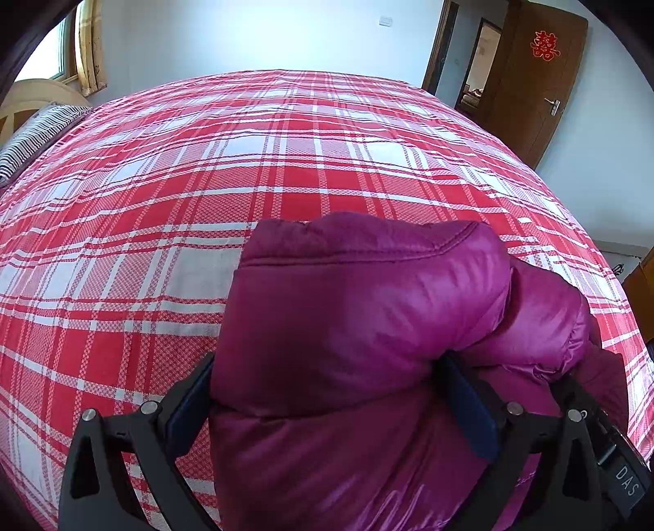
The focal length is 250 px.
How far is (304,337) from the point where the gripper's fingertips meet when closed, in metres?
0.058

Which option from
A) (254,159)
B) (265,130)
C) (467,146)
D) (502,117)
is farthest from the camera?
(502,117)

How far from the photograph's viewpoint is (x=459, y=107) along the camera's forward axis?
2.912 meters

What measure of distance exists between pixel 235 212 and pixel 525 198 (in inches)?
15.06

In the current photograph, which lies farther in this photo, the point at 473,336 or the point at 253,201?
the point at 253,201

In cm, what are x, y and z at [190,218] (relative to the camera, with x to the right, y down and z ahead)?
(-10.8, -4.9, 17.0)

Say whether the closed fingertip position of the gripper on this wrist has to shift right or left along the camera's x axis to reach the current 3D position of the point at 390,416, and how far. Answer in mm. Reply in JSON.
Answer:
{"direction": "right", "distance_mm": 23}

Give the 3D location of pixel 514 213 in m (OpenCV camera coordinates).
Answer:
(0.223, -0.082, 0.234)

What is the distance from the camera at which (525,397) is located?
8.2 centimetres

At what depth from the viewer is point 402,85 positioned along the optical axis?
0.729 metres

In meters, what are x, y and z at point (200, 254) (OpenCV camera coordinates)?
(-0.085, -0.018, 0.150)

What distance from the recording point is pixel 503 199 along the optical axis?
9.81 inches

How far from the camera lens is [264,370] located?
78 mm

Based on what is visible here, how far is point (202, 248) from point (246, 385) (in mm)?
110

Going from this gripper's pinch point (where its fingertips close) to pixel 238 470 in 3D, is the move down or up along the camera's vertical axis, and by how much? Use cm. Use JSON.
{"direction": "down", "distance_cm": 3.2}

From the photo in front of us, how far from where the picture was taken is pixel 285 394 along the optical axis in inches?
3.10

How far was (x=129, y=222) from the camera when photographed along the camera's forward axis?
16.3cm

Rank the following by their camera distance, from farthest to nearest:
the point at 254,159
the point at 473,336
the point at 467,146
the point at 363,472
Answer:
the point at 467,146 > the point at 254,159 > the point at 473,336 > the point at 363,472

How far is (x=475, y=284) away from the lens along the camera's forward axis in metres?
0.080

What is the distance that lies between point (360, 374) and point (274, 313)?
0.035m

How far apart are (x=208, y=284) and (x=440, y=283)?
0.124 metres

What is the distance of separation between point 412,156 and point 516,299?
0.803 ft

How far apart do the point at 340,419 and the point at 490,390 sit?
5.6cm

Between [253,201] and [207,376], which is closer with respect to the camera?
[207,376]

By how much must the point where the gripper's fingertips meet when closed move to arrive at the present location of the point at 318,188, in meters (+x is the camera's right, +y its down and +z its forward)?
(-0.010, -0.114, 0.076)

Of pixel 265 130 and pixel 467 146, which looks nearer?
pixel 265 130

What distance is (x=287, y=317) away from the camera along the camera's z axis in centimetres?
7.6
